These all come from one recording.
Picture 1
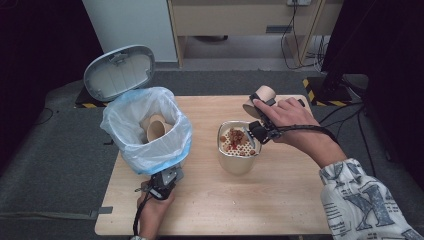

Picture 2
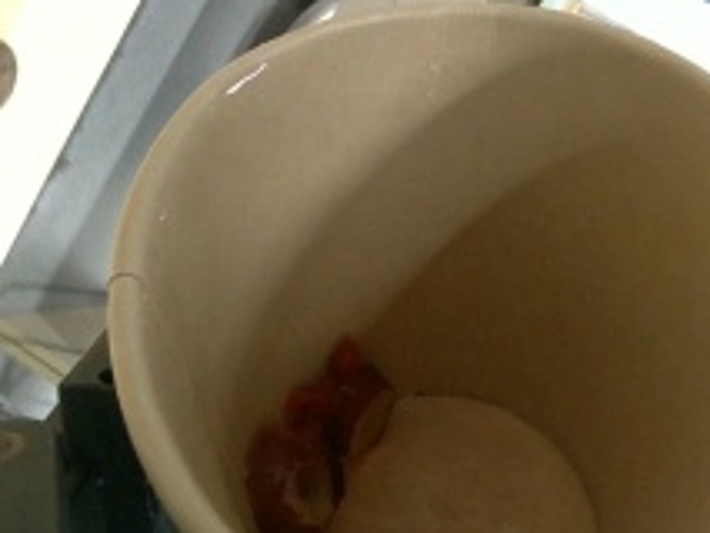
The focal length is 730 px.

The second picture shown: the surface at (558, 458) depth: 147 mm
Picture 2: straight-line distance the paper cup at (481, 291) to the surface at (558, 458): 39 mm
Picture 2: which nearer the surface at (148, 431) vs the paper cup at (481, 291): The surface at (148, 431)
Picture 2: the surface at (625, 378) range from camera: 118 mm
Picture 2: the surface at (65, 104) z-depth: 410 mm
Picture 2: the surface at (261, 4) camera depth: 1832 mm
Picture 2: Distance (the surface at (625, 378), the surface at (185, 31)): 1631 mm
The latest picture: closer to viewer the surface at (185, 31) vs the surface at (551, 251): The surface at (551, 251)
